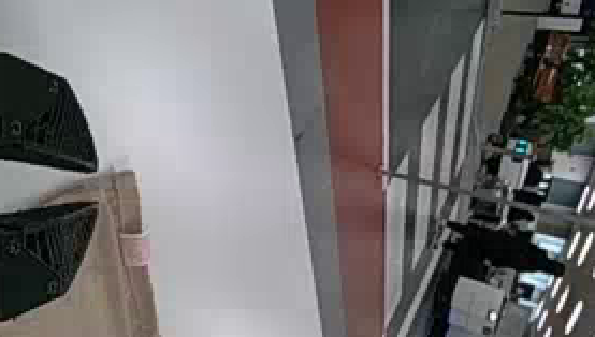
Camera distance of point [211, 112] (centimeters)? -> 37.6 centimeters
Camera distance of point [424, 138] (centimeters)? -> 482.8 centimeters
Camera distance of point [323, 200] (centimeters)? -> 279.7 centimeters
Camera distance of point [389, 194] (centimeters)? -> 416.2 centimeters
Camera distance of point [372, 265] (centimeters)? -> 418.2 centimeters
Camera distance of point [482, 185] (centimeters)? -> 818.1 centimeters
